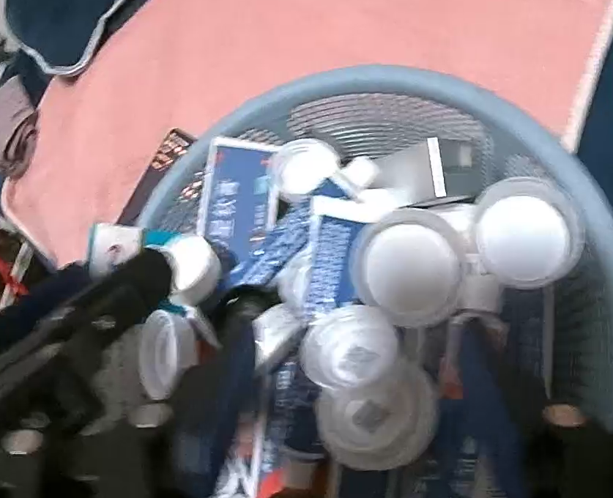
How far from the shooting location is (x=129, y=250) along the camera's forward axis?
0.21 metres

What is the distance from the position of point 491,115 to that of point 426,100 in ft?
0.10

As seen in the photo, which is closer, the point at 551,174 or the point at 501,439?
the point at 501,439

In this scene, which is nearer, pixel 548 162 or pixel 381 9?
pixel 548 162

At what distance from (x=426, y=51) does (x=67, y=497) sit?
29.4cm

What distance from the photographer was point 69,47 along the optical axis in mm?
440

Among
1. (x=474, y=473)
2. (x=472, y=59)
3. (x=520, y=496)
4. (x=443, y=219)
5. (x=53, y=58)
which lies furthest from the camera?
(x=53, y=58)

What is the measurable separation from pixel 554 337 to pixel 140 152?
344 mm

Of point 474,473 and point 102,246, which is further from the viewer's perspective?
point 102,246

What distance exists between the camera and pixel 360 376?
0.462ft

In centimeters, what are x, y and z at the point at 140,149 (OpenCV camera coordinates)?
(-14.6, -8.4, 37.0)

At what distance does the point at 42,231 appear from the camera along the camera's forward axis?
46.4 cm

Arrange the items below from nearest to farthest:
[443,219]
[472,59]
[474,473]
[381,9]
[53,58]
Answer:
[474,473] < [443,219] < [472,59] < [381,9] < [53,58]

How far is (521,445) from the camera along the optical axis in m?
0.07

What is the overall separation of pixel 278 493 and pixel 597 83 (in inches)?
10.36

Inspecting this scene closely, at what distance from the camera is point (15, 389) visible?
87mm

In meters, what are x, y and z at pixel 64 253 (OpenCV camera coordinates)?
(-0.252, 0.008, 0.422)

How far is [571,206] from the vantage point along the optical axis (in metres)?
0.14

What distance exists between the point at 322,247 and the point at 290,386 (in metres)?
0.05

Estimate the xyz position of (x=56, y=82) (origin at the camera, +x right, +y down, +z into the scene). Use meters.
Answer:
(-0.327, -0.206, 0.490)

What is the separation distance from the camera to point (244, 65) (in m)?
0.34

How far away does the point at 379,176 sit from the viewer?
0.623 ft

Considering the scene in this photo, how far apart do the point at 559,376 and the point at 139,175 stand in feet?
1.11
